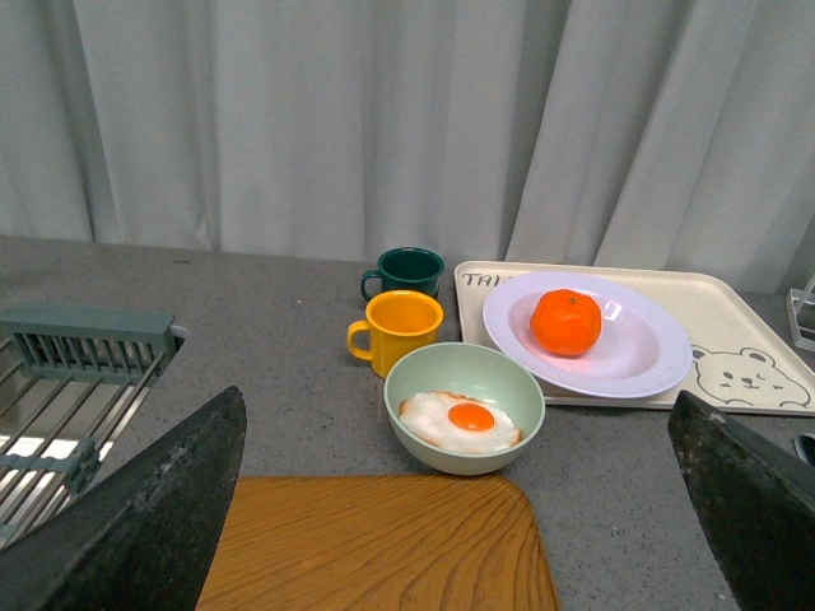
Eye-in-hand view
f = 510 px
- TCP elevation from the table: 27.4 centimetres.
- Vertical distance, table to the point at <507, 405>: 2.6 centimetres.
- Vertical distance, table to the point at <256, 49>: 27.1 centimetres.
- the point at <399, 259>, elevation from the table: 6.3 centimetres.
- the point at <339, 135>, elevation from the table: 18.0 centimetres.
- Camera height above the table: 34.4 centimetres.
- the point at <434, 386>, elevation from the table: 2.5 centimetres.
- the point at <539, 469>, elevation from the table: 0.0 centimetres.
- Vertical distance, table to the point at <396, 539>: 1.6 centimetres.
